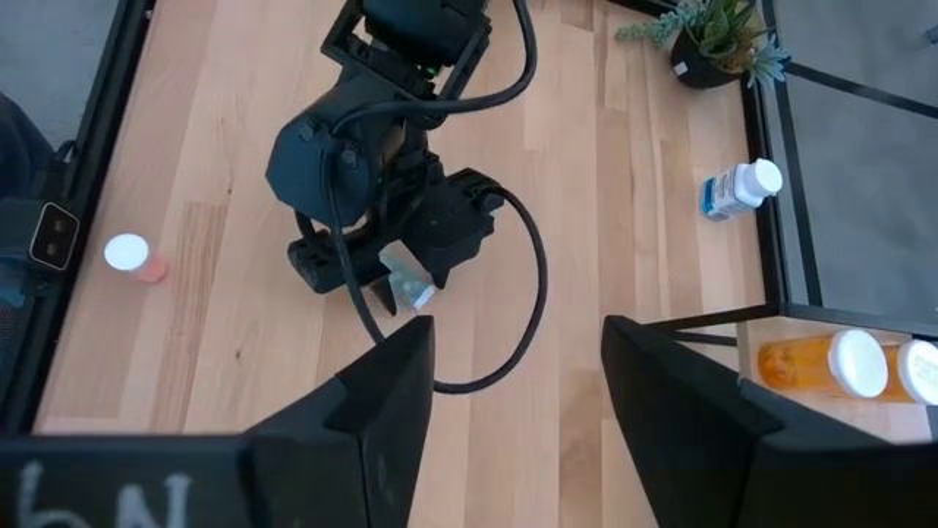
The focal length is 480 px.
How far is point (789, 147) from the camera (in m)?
2.022
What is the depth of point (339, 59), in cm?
28.1
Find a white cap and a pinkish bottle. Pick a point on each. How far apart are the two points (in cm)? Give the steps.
White cap: at (855, 357), depth: about 32.1 cm
Pinkish bottle: at (132, 258), depth: about 33.3 cm
Gap across the image: about 50.8 cm
Depth gap = 33.3 - 32.1 = 1.2 cm
Straight-line distance = sqrt(gap across the image^2 + depth gap^2) = sqrt(50.8^2 + 1.2^2) = 50.8 cm
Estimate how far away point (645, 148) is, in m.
0.591
